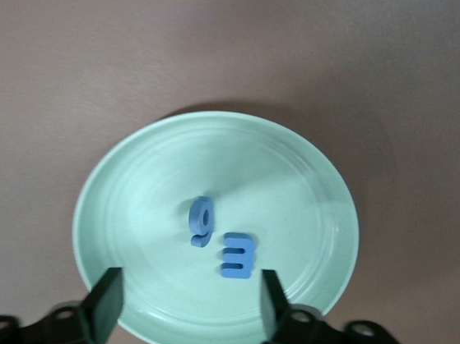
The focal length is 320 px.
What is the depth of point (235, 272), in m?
0.25
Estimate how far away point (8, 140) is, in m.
0.23
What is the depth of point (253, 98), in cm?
21.6
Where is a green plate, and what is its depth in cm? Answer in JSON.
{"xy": [127, 208], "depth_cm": 23.9}
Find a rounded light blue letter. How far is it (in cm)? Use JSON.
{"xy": [202, 221], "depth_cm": 22.3}
